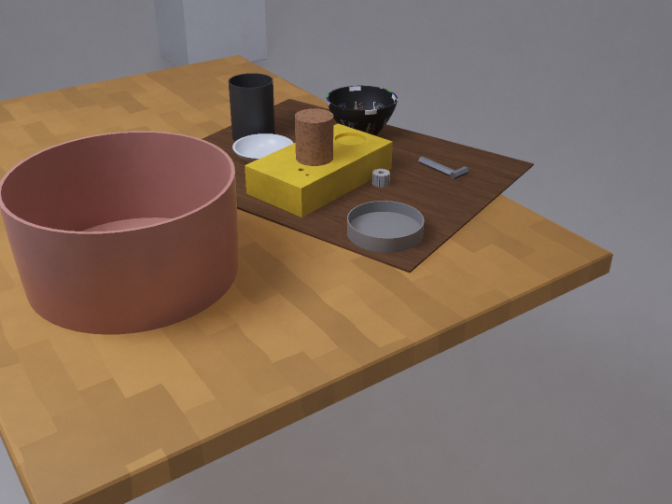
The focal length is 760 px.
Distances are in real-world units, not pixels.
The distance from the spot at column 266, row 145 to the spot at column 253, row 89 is 8 cm.
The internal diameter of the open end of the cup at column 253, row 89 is 6 cm.
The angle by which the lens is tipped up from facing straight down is 58 deg.
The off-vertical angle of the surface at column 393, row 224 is 90 deg.
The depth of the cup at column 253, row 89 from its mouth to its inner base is 8 cm.
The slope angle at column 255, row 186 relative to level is 90 deg.
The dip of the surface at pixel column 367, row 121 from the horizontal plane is 66 deg.
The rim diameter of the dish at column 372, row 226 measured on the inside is 8 cm.
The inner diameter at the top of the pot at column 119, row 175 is 21 cm.
